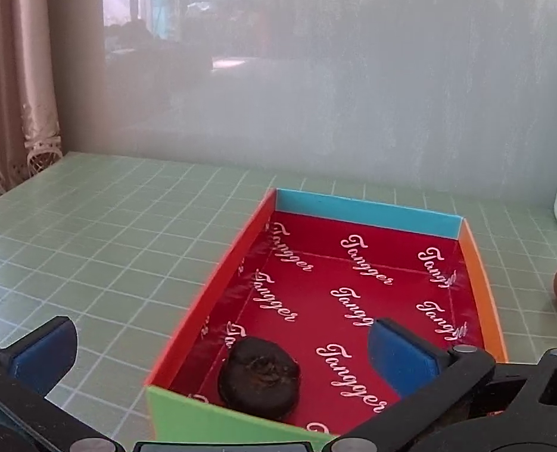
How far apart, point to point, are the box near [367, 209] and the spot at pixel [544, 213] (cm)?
The distance separating the box near [367, 209] and the spot at pixel [544, 213] is roughly 30.3 centimeters.

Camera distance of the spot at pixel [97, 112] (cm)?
From the lens, the spot at pixel [97, 112] is about 62.2 centimeters away.

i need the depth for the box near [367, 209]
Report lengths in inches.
Relative to the camera, the box near [367, 209] sits at a depth of 14.1 inches.

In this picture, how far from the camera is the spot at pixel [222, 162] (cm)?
The z-distance from the camera to the spot at pixel [222, 162] is 61.1 centimeters.

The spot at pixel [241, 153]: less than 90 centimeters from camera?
Yes

